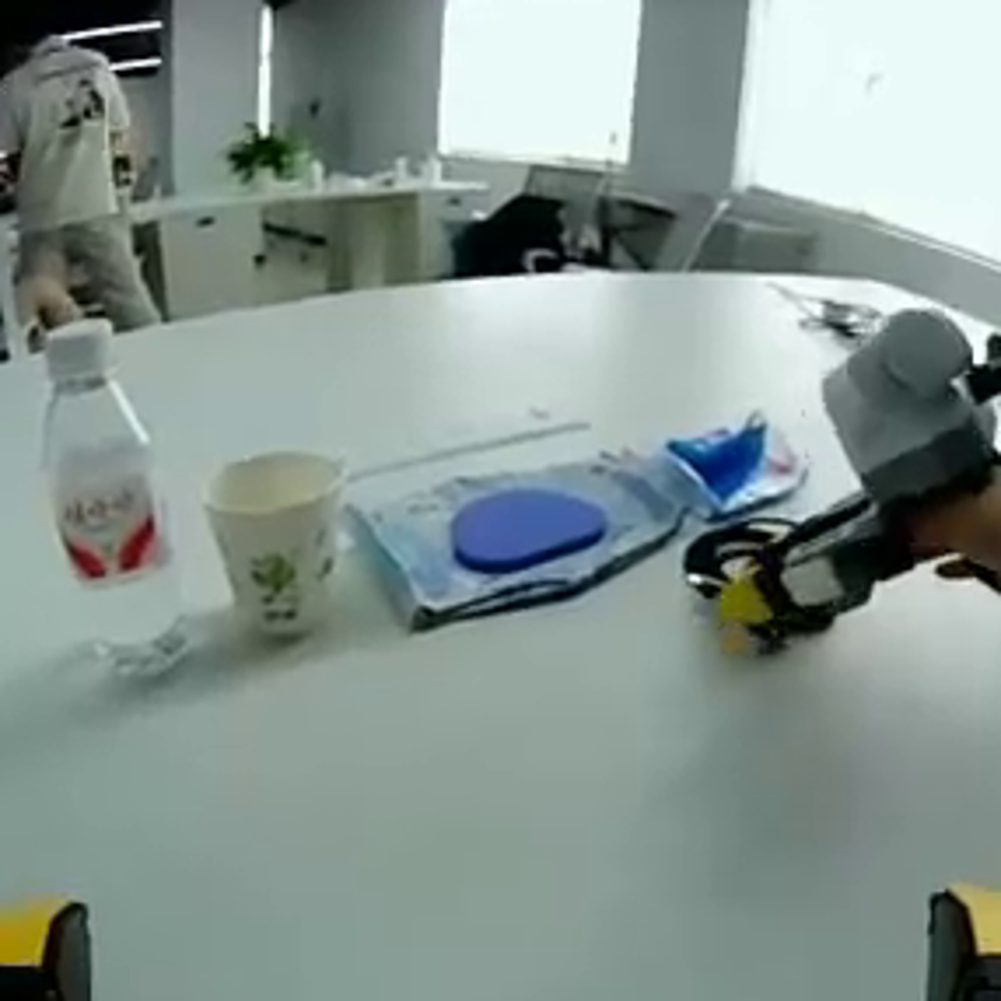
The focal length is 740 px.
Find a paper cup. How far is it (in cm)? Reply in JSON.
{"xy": [278, 551], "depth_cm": 34.6}
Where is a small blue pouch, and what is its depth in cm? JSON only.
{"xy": [407, 533], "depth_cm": 45.3}
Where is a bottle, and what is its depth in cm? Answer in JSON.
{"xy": [99, 456], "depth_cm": 28.6}
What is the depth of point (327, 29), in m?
4.58
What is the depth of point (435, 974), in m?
0.23
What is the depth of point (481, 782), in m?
0.31
